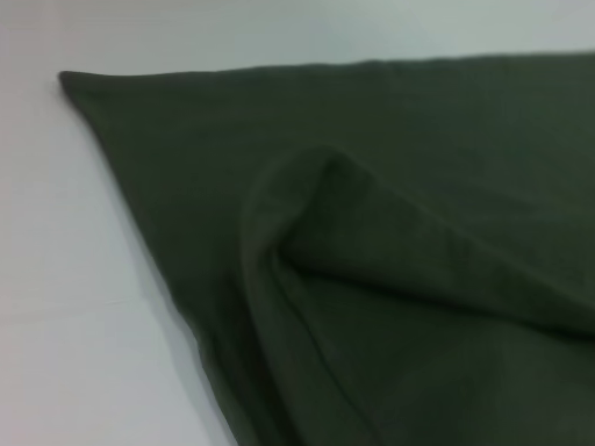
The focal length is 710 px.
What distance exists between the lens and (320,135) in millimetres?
453

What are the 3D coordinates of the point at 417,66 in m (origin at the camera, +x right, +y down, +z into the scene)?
(0.095, -0.124, 0.565)

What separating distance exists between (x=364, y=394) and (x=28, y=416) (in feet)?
0.416

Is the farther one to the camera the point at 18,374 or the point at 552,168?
the point at 552,168

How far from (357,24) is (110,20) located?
20.8 centimetres

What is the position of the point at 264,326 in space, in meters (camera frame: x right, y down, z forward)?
(-0.014, 0.045, 0.305)

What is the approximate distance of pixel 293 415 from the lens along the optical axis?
0.885ft

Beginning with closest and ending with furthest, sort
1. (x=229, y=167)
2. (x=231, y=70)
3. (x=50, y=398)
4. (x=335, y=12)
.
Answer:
(x=50, y=398), (x=229, y=167), (x=231, y=70), (x=335, y=12)

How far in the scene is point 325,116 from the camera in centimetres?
47.5

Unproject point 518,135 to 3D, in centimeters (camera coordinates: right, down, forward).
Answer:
(15.2, -6.0, 49.0)

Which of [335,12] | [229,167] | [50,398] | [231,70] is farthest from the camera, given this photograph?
[335,12]

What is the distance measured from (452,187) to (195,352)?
202mm

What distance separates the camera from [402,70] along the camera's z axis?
1.818ft

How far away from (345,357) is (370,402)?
0.025 m

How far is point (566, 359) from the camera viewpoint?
1.031ft

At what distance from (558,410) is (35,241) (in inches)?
9.60

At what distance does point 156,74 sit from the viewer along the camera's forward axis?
1.597ft

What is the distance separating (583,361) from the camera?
31.5cm

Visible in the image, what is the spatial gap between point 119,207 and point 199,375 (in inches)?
4.70

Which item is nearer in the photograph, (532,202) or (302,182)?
(302,182)

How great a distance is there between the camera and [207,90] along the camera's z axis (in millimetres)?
481

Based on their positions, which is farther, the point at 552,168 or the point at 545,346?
the point at 552,168

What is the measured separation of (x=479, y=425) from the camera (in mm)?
276
